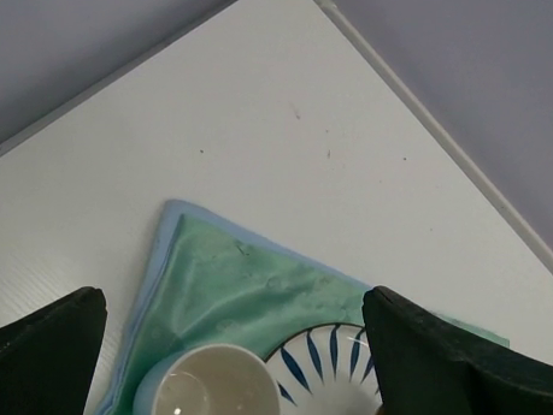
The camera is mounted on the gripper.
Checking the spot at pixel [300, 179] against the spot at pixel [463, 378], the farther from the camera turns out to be the spot at pixel [300, 179].
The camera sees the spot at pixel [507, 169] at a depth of 22.6 inches.
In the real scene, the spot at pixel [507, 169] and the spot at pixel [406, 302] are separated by 20.3 inches, point to point.
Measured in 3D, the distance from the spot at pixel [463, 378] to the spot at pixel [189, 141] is 14.6 inches.
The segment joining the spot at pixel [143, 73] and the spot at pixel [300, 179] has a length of 6.8 inches.
